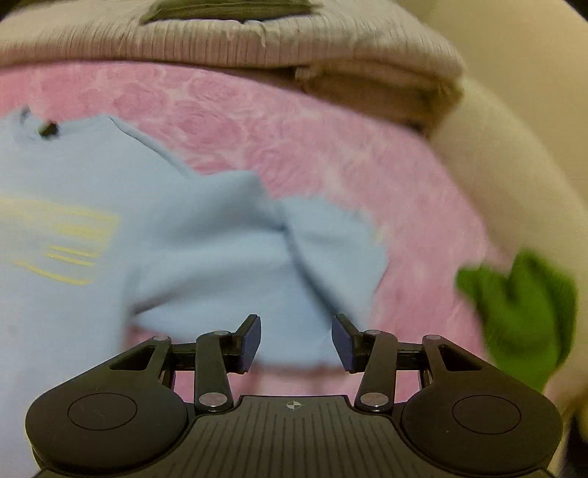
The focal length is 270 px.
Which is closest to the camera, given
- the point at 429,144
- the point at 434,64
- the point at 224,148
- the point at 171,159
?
the point at 171,159

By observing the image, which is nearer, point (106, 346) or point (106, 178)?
point (106, 346)

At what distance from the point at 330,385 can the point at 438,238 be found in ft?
1.154

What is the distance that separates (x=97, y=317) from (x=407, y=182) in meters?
0.560

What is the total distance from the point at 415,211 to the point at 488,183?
258 mm

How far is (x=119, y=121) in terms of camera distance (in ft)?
1.026

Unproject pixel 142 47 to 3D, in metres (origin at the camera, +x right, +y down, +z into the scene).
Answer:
(-0.309, -0.424, 0.360)

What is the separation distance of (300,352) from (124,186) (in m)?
0.263

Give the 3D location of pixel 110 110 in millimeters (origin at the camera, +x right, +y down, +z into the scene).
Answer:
(-299, -240, 317)

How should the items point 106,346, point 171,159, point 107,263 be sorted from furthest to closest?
point 171,159 → point 107,263 → point 106,346

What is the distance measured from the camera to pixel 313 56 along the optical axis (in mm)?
472

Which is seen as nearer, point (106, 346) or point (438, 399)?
point (438, 399)

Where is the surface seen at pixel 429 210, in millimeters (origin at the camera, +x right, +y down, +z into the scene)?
(258, -102, 501)

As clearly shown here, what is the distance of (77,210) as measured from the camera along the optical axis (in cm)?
22.3

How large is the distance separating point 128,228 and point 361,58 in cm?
59.3

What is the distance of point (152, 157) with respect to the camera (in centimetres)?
30.2

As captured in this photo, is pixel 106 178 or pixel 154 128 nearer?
pixel 106 178

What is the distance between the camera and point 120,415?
4.6 centimetres

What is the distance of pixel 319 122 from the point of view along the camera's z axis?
529mm

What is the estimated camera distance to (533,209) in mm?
437

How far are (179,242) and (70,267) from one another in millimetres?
114

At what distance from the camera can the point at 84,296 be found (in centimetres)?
18.3

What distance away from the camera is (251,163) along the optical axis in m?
0.372
